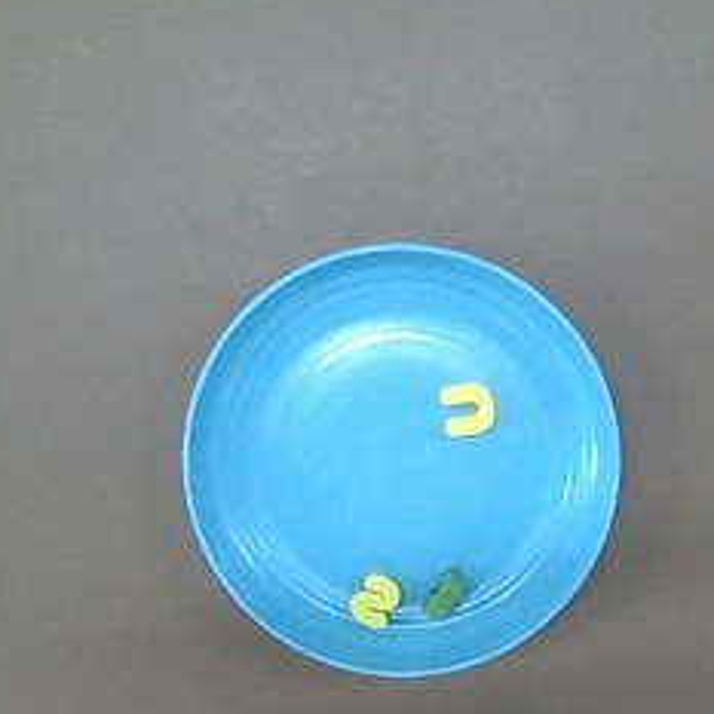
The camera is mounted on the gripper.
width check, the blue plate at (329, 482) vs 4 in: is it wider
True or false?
True.
